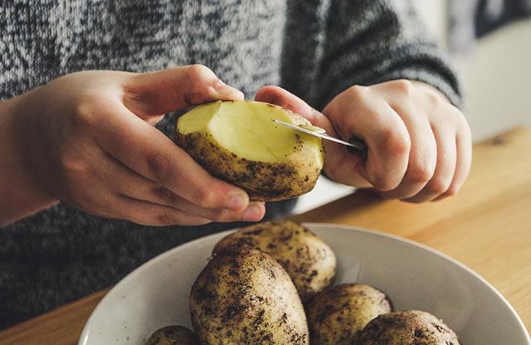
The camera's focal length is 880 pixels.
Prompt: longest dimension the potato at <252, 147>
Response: About 9cm

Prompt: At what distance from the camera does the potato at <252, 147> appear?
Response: About 52cm

